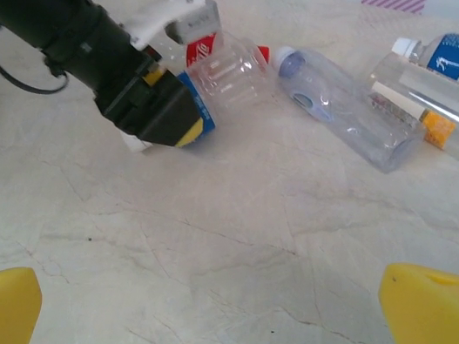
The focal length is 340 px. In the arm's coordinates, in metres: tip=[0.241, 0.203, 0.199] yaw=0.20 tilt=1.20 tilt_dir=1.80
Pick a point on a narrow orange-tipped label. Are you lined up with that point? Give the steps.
Narrow orange-tipped label: pixel (440, 127)
Spot straight below the gripper: below the image
Gap right in the image ≈ 0.202 m
Gap up in the image ≈ 0.188 m
Image right, in the arm's axes = (cos(yaw), sin(yaw)) = (cos(0.20), sin(0.20)) = (0.980, 0.199)
Image up, in the arm's axes = (-sin(yaw), cos(yaw)) = (-0.199, 0.980)
Move = gap right × image right + gap up × image up = 0.202 × (0.980, 0.199) + 0.188 × (-0.199, 0.980) = (0.161, 0.224) m
New position = tip + move = (0.241, 0.203) + (0.161, 0.224) = (0.402, 0.427) m
Length of the move = √(0.161² + 0.224²) = 0.276 m
Lined up (within 0.02 m)? 0.276 ≥ 0.02, so no
